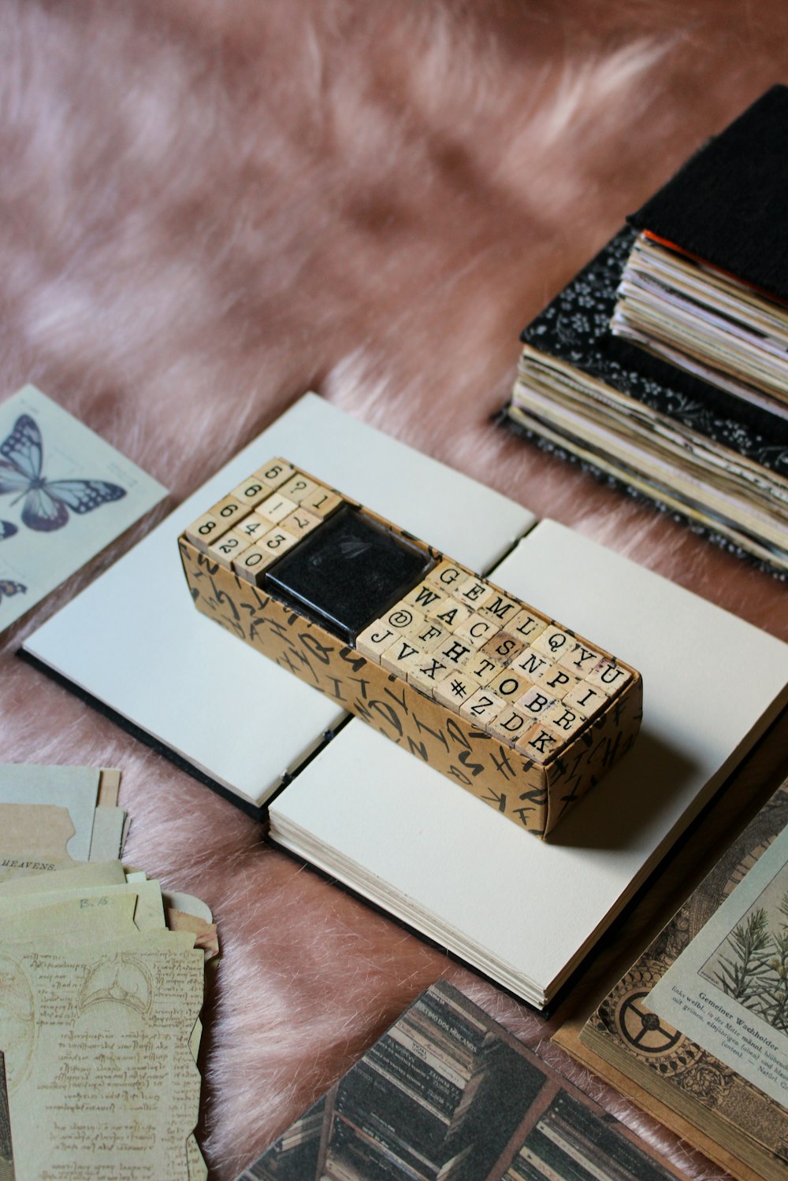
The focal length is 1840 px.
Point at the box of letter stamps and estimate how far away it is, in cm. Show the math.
Pixel: (414, 644)
Opposite edges: (205, 512), (608, 764)
Apparent size = sqrt((608 - 205)^2 + (764 - 512)^2) = 475 px
Actual size ≈ 14.0 cm
Distance = focal length * actual size / apparent size = 1840 * 14.0 / 475 = 54.2 cm
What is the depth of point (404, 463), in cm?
64.6
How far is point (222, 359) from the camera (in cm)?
70.3
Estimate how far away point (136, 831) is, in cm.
56.3
